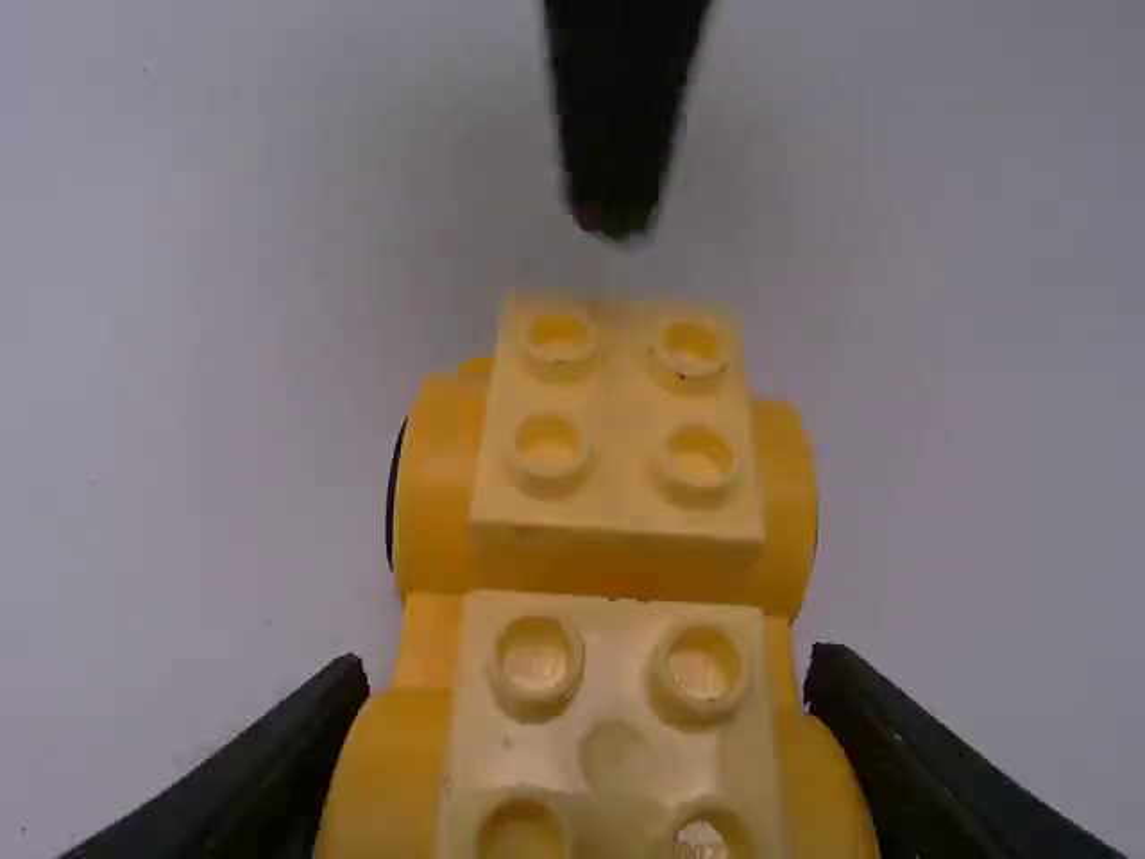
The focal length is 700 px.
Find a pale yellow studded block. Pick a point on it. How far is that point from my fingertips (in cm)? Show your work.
Where the fingertips would meet: at (591, 689), depth ≈ 9.5 cm
Pale yellow studded block: at (614, 734), depth ≈ 6.9 cm
Forward = object depth − fingertip depth = 6.9 − 9.5 = -2.6 cm
Right of the fingertips ≈ 0.2 cm
Down from the fingertips ≈ -0.5 cm
Distance = √(forward² + right² + down²) = √((-2.6)² + 0.2² + (-0.5)²) = 2.7 cm
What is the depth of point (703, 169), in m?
0.185
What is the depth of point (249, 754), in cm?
6.4
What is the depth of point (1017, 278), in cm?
16.7
